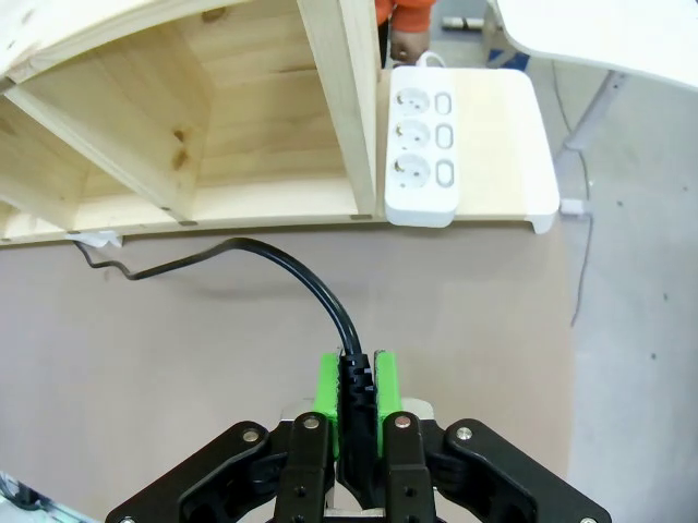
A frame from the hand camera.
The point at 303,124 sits 40.9 cm from the camera.
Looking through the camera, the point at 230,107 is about 42.8 cm away.
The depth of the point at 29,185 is 34.1 cm.
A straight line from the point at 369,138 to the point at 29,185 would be 38.8 cm long.
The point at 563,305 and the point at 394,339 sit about 19.6 cm from each other.
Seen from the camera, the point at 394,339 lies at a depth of 41.4 cm.
